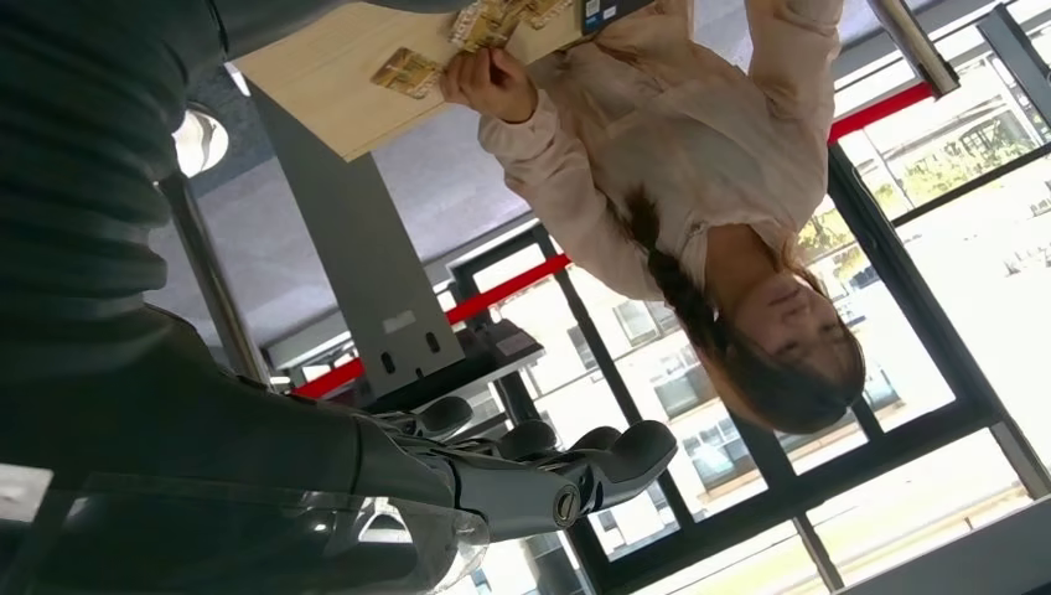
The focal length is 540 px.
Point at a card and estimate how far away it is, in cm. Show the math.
Position in the image: (410, 73)
Edges: (398, 91), (417, 53)
Size in the image = sqrt((417 - 398)^2 + (91 - 53)^2) = 42 px
Real size: about 4.8 cm
Distance = focal length * real size / size in the image = 540 * 4.8 / 42 = 61.7 cm
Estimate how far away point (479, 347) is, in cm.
117.6
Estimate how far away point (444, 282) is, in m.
3.667
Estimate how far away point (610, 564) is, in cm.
328.6
